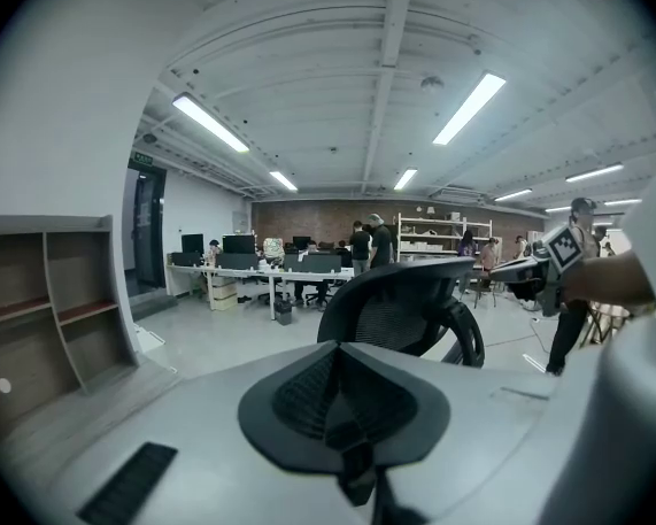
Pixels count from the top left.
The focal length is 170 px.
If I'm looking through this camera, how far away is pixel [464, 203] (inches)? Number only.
175.2

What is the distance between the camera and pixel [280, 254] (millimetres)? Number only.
3586

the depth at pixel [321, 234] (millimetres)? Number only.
5324

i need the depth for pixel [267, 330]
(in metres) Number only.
2.280

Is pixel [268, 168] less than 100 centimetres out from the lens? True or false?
false

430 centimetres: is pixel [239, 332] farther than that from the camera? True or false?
false

